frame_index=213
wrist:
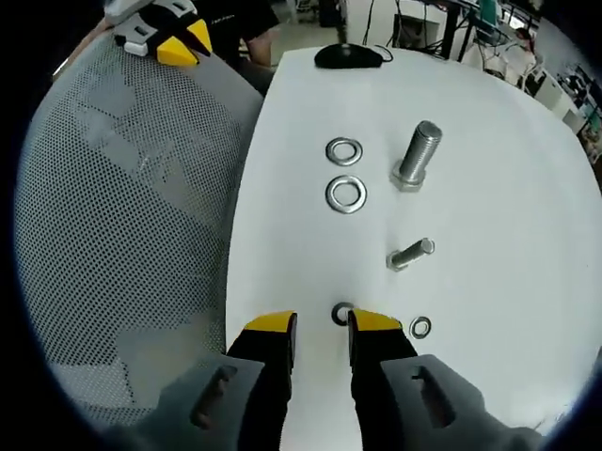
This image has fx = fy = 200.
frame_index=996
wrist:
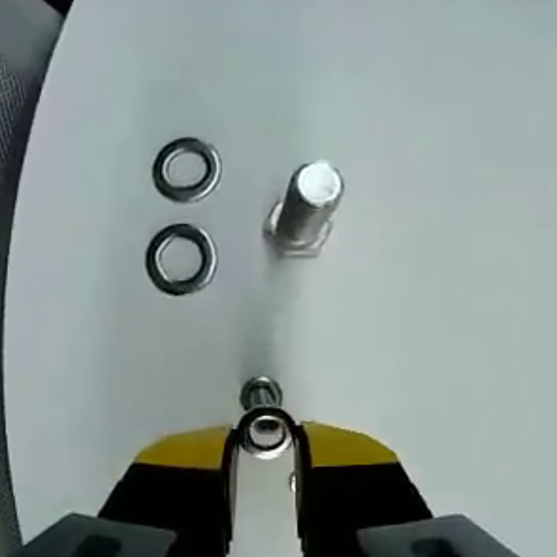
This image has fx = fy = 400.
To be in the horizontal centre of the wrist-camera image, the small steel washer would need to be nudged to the right.
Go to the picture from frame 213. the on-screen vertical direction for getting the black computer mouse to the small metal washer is down
